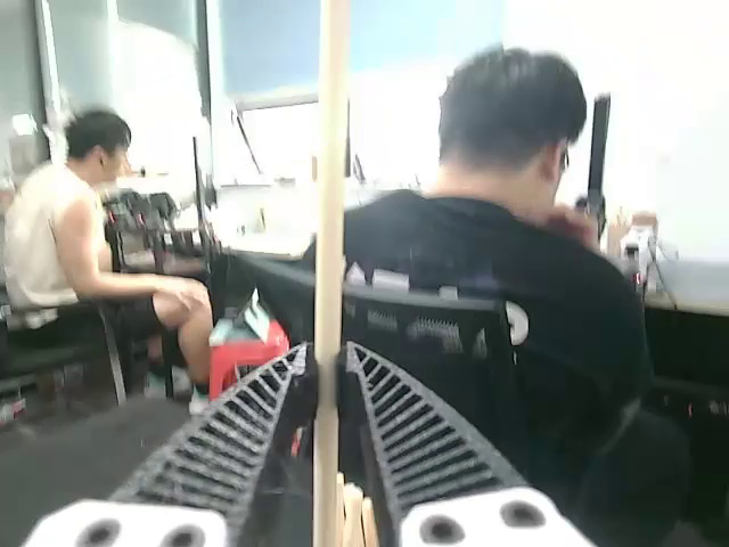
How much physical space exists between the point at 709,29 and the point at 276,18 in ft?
5.72

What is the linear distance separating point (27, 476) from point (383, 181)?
1.89 metres

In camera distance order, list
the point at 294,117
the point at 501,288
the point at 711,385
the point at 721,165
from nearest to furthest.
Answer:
the point at 501,288 → the point at 711,385 → the point at 721,165 → the point at 294,117

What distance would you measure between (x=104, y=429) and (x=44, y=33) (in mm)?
2542

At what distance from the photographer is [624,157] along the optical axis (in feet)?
5.56

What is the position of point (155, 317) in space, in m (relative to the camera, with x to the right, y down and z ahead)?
(-0.659, 0.164, 1.688)

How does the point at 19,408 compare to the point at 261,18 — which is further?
the point at 261,18

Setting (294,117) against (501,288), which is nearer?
(501,288)

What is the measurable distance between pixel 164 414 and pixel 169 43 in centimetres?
263.2

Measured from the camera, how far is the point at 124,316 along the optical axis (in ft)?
5.47

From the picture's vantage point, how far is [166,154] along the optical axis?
2.67m

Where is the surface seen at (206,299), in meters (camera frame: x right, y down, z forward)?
(-0.500, 0.106, 1.710)

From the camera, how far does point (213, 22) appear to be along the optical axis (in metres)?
2.63

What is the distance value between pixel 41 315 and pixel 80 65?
1531 millimetres

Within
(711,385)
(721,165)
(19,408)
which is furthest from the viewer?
(19,408)

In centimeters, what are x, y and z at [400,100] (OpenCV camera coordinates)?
(17.7, -69.4, 216.2)

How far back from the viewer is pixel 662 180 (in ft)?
5.40

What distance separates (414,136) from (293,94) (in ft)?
2.17

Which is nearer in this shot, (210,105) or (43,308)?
(43,308)

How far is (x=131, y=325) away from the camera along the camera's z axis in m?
1.68

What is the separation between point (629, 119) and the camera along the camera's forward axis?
5.492 ft

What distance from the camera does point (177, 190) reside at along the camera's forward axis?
2.12 m

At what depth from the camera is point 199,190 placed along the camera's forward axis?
2.18 meters
